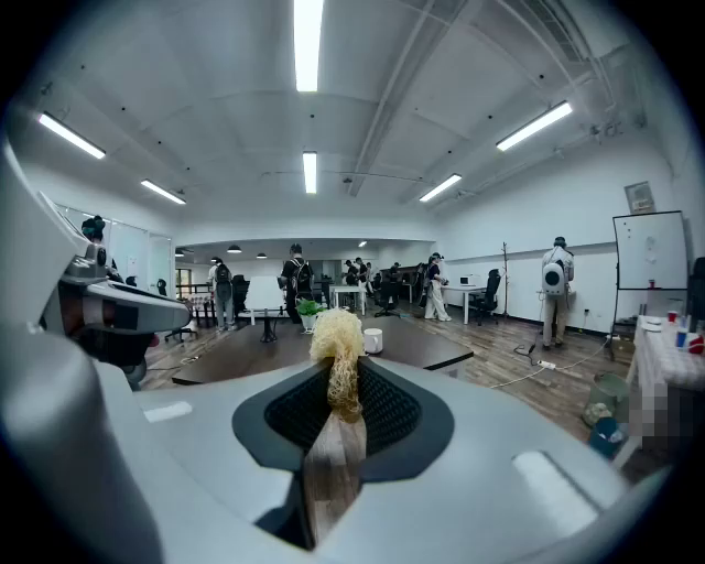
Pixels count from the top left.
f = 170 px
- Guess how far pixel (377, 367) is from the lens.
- 8.5 cm.
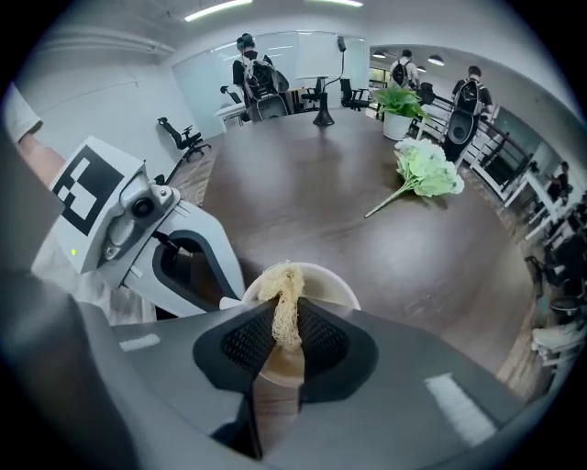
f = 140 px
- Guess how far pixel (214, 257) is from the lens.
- 10.8 cm.
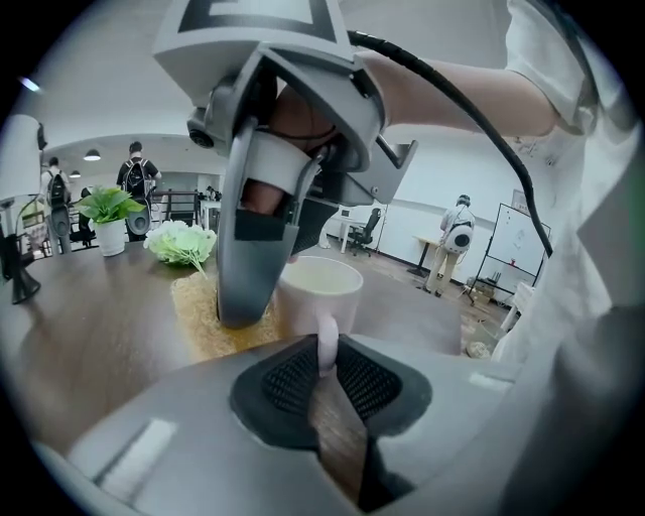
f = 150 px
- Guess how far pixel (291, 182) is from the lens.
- 7.4 cm.
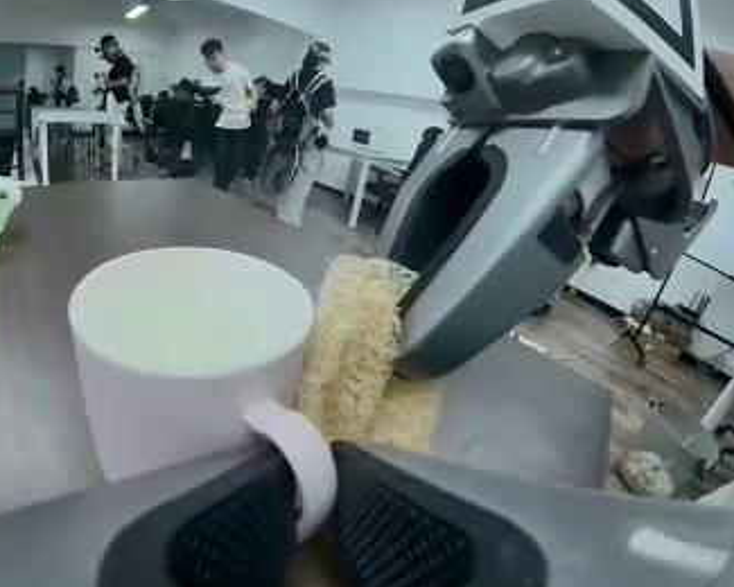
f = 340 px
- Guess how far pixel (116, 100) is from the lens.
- 254.5 cm.
